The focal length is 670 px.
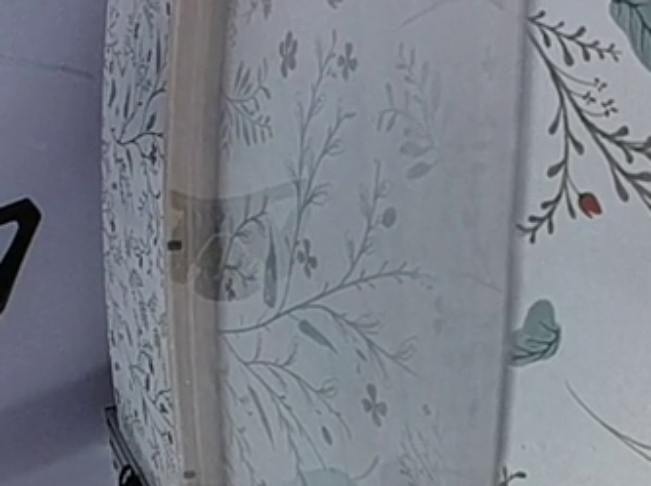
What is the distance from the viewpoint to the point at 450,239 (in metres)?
0.177

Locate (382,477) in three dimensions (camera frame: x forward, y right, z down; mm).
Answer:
(220, 18, 81)

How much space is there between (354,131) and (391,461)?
0.109 meters

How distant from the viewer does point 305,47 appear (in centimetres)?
23.9

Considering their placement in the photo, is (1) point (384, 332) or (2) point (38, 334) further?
(2) point (38, 334)

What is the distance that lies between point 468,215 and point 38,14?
57.0 cm

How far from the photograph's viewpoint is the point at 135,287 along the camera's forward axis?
514mm

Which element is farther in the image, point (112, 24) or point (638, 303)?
point (112, 24)

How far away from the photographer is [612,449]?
5.25 inches

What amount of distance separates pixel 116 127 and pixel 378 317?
399mm

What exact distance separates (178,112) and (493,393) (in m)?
0.211

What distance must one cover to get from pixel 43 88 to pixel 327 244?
19.38 inches

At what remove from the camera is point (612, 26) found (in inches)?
4.91

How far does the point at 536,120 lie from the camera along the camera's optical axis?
5.77 inches

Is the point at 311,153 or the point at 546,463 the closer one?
the point at 546,463

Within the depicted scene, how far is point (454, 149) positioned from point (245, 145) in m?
0.141

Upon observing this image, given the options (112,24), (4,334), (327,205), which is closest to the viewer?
(327,205)

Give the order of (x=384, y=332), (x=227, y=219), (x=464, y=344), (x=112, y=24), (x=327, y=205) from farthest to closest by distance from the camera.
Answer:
(x=112, y=24)
(x=227, y=219)
(x=327, y=205)
(x=384, y=332)
(x=464, y=344)

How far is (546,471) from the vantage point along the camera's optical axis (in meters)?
0.152

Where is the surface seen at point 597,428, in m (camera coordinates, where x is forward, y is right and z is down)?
(0.137, 0.060, 0.042)

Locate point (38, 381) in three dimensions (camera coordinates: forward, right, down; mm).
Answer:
(670, -315, 143)

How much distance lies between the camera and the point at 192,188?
0.324 m

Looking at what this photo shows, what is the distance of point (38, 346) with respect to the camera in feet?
2.171
